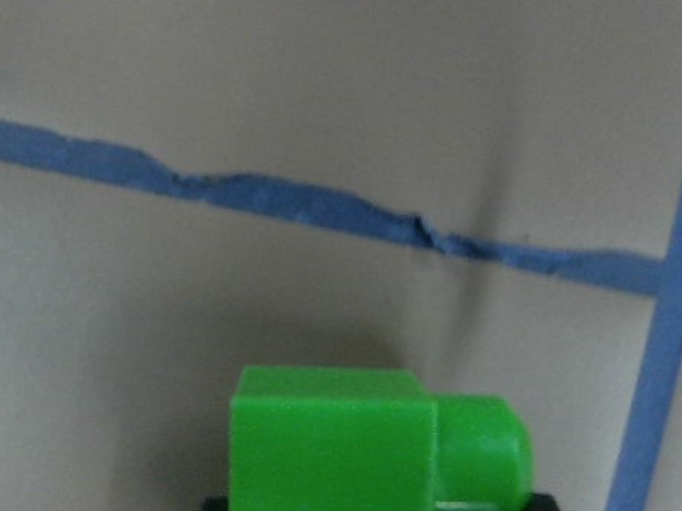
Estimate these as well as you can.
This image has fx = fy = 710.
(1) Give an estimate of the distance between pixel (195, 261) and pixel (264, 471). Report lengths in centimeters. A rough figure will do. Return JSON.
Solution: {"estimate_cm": 7}
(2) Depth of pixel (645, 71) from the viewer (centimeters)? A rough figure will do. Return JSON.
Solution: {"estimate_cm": 18}
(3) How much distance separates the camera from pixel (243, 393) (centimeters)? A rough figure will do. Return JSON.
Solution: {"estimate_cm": 13}
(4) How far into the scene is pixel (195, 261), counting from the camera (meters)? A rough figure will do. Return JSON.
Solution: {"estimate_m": 0.18}
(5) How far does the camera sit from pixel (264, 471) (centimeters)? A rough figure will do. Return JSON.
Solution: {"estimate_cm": 13}
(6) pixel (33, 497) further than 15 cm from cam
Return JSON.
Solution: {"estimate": true}
